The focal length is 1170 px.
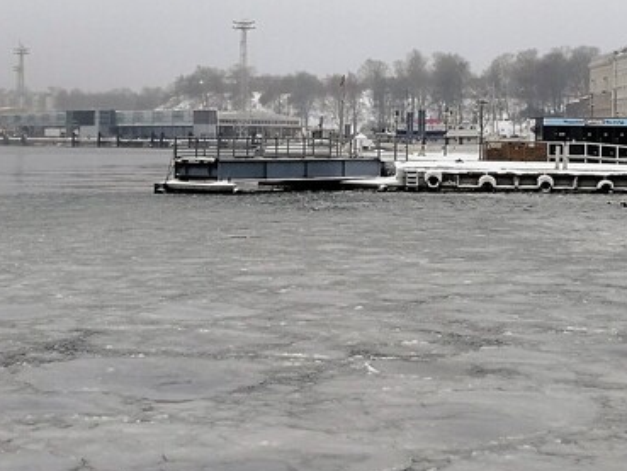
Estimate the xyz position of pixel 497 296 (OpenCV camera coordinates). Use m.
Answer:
(4.43, 1.48, 28.04)

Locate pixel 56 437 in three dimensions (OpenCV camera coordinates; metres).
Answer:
(-3.20, 2.52, 15.08)

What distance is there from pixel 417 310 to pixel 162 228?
2750cm

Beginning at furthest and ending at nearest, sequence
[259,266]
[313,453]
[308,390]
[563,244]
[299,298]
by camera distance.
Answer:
[563,244]
[259,266]
[299,298]
[308,390]
[313,453]

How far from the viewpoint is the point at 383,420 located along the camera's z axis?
620 inches

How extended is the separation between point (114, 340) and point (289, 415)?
7051 millimetres

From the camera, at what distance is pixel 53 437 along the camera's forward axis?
594 inches

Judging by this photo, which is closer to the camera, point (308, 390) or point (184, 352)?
point (308, 390)

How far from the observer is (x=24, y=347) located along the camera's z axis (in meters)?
21.5

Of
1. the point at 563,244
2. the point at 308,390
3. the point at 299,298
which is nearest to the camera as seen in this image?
the point at 308,390

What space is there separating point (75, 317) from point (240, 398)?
361 inches

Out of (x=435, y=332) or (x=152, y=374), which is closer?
(x=152, y=374)

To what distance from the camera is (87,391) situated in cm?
1778

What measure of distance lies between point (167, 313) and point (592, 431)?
502 inches

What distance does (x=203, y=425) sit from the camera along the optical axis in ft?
51.0

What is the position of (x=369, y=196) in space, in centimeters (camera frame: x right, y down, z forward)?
(375, -260, 7754)

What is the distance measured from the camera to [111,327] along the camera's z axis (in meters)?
23.9

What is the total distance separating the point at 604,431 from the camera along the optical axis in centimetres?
1499

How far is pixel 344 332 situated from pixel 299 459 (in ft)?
29.7

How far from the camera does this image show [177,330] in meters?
23.4

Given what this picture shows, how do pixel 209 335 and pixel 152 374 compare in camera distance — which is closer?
pixel 152 374

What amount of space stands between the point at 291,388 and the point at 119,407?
2.60 meters

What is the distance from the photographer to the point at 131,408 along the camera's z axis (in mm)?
16599
